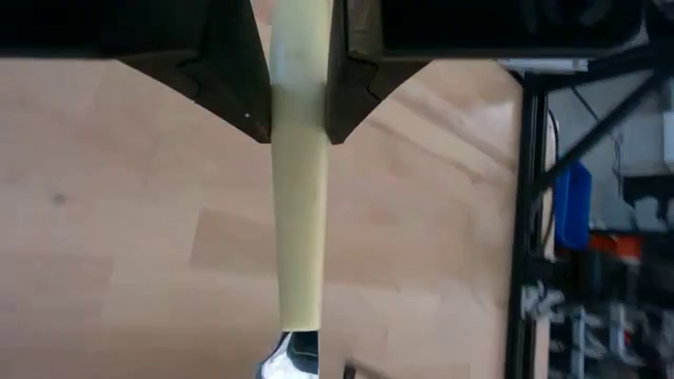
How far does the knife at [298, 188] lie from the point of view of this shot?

98 mm.

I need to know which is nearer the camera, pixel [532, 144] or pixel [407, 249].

Pixel [407, 249].

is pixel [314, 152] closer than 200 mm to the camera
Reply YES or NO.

YES.

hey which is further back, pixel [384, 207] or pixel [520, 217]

Pixel [520, 217].

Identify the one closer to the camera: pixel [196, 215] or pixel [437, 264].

Pixel [196, 215].

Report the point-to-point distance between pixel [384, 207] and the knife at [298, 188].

331 mm.

